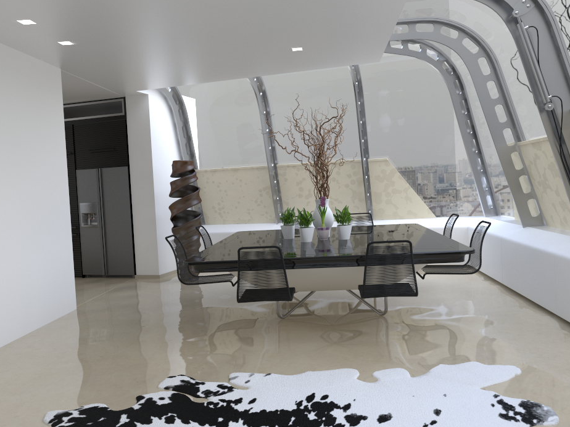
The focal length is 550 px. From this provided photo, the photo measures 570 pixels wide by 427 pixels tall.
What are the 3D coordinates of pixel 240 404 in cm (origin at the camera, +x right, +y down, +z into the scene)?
(-28, 120, 346)

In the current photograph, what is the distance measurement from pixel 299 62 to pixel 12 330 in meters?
4.40

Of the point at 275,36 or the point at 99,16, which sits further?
the point at 275,36

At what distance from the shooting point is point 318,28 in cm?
537

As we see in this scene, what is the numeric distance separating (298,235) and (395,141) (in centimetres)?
281

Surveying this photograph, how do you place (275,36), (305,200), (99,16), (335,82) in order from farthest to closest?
(305,200) → (335,82) → (275,36) → (99,16)

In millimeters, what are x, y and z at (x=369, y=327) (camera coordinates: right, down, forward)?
(790, 1070, 5143)

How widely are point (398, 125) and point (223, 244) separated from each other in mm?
3864

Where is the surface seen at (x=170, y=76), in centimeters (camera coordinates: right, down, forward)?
(-152, -183, 725)

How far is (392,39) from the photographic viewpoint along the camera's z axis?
21.3ft

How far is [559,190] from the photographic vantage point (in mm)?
5710

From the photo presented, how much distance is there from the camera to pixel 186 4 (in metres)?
4.46

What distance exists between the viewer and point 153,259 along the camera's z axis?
8.68 meters

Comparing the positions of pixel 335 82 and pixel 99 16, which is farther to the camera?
pixel 335 82

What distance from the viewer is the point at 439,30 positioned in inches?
253

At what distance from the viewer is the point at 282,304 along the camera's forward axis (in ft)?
20.7

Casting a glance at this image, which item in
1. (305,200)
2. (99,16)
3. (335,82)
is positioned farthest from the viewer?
(305,200)

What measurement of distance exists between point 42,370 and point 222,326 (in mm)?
1707

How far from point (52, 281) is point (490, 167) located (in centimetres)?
609

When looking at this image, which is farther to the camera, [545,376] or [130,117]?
[130,117]

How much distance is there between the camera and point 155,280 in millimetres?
8493

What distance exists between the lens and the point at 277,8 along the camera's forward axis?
4704 mm

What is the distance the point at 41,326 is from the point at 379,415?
13.5 feet
